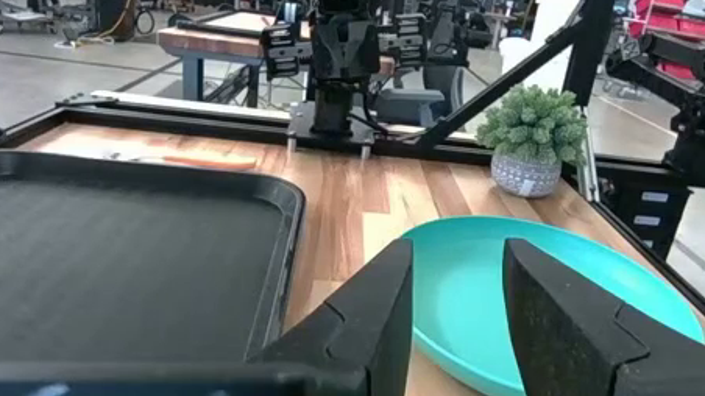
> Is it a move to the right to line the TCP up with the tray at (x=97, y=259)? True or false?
false
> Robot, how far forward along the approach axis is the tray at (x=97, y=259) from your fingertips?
Roughly 26.1 centimetres.
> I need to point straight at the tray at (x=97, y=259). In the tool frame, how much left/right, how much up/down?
Left: 27.1 centimetres / down: 14.6 centimetres.
